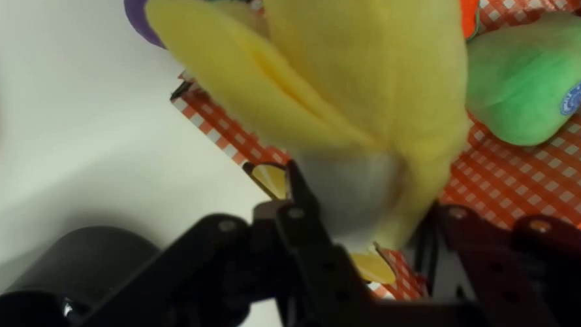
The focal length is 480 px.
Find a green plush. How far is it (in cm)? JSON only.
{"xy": [543, 77], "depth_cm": 23.5}
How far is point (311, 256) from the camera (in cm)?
10.1
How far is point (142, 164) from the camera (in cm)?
33.3
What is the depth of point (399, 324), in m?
0.087
